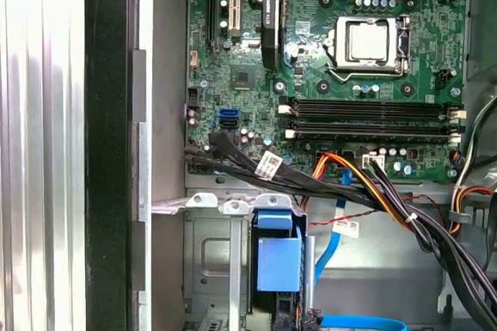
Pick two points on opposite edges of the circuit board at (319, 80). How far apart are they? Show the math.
Actual size ≈ 24.2 cm
Edge pixels: (187, 75), (462, 86)
Apparent size = sqrt((462 - 187)^2 + (86 - 75)^2) = 275 px
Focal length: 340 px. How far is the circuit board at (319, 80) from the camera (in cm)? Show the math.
Distance = focal length * actual size / apparent size = 340 * 24.2 / 275 = 29.9 cm
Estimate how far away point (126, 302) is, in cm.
14.9
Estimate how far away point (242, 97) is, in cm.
29.8
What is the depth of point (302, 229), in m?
0.177
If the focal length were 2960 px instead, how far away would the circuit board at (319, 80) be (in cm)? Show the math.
Distance = focal length * actual size / apparent size = 2960 * 24.2 / 275 = 260.5 cm
